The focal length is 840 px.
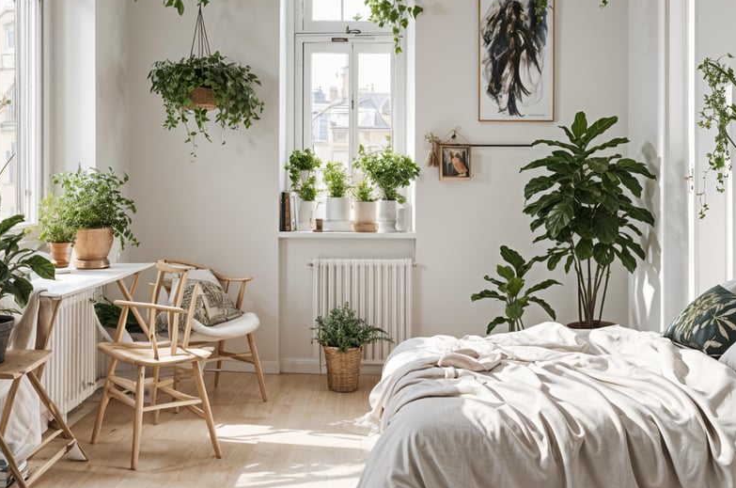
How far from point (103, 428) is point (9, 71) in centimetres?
185

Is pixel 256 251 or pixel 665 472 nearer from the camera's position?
pixel 665 472

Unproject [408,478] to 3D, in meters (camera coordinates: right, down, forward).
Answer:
(0.12, 0.71, 2.58)

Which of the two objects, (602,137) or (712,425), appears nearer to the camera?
(712,425)

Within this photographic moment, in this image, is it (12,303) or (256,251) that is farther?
(256,251)

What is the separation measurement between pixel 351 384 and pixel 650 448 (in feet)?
8.55

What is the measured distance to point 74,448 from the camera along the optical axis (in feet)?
12.2

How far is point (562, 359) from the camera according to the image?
330cm

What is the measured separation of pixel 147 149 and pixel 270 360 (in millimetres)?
1546

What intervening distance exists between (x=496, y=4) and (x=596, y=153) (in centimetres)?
115

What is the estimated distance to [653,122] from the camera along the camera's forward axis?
4741 millimetres

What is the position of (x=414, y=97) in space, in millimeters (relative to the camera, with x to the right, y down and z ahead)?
(297, -926, 5272)

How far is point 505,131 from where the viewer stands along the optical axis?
5245 millimetres

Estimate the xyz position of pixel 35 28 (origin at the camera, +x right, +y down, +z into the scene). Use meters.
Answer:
(-1.80, -1.16, 4.57)

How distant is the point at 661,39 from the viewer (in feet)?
15.1

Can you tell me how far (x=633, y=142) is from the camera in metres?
5.18

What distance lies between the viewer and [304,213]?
214 inches

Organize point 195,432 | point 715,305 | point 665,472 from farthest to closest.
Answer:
point 195,432
point 715,305
point 665,472

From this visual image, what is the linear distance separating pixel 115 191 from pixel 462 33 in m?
2.33

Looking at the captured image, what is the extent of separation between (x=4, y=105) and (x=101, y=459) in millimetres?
1736

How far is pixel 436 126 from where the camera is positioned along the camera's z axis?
527cm

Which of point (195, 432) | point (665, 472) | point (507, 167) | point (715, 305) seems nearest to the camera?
point (665, 472)

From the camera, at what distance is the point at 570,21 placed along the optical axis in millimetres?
5205
